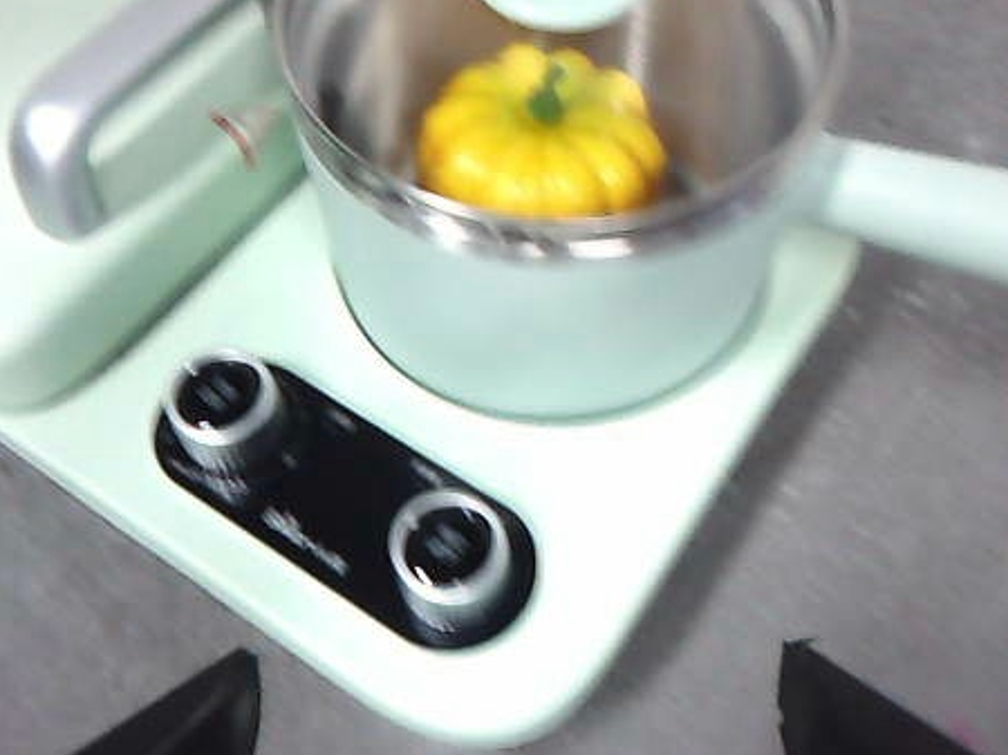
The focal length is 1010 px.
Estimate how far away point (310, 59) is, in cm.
29.0
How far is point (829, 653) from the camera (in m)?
0.344
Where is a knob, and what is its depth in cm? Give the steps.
Pixel: (225, 408)
Edges: (199, 359), (256, 464)
Span in the image = √((256 - 199)² + (464 - 359)²) = 119 px
Physical span ≈ 3.6 cm
Distance from the camera = focal length × physical span / span in the image = 1010 × 3.6 / 119 = 30.6 cm
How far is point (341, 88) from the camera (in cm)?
30.7
